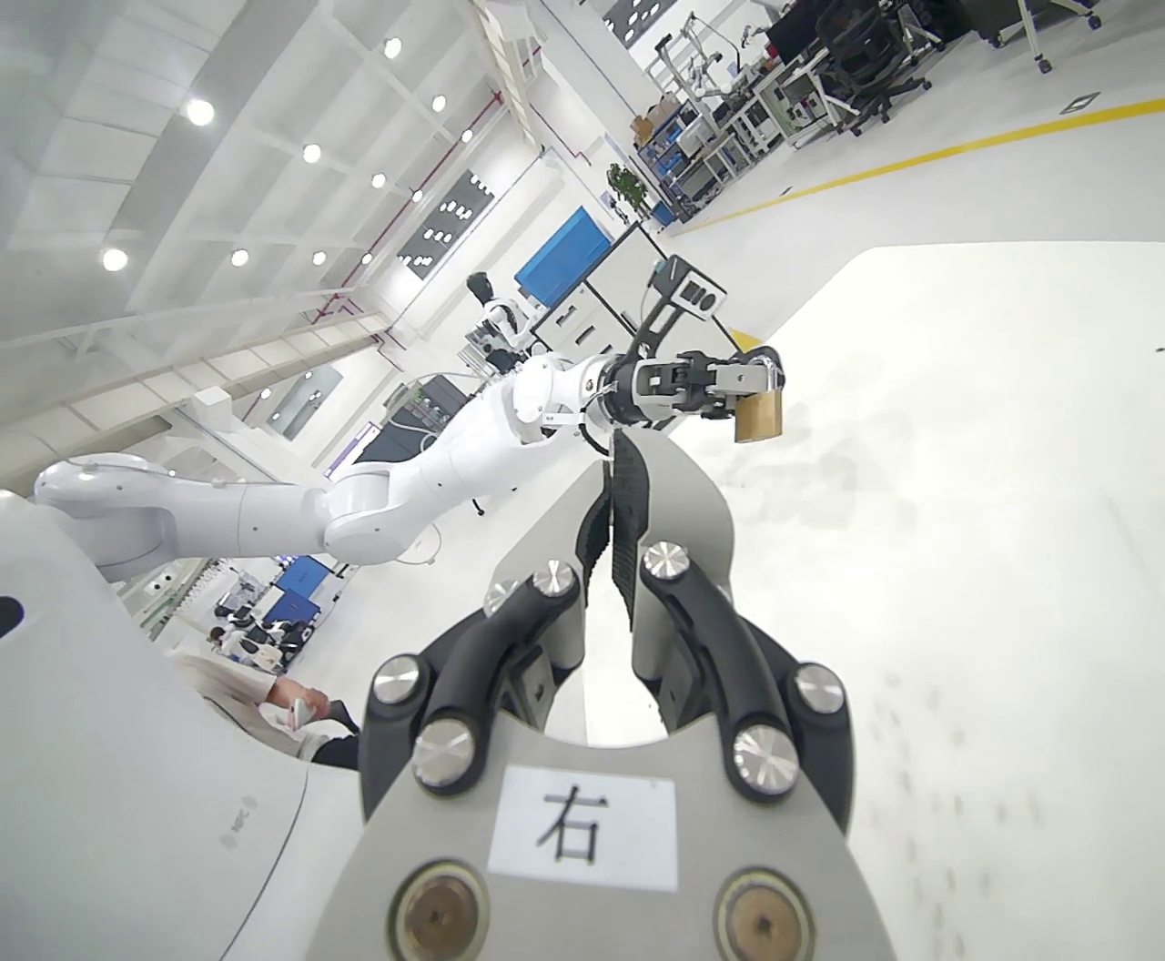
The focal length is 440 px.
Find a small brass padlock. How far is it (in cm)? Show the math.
Position in the image: (758, 411)
Endpoints: (734, 416), (782, 416)
Size in pixels = 782 - 734 = 48 px
Actual size ≈ 3.5 cm
Depth = focal length × actual size / size in pixels = 440 × 3.5 / 48 = 32.1 cm
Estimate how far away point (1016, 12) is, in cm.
234.1
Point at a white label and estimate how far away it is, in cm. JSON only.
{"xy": [564, 825], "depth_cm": 5.5}
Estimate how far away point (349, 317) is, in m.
5.845
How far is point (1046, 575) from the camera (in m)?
0.211
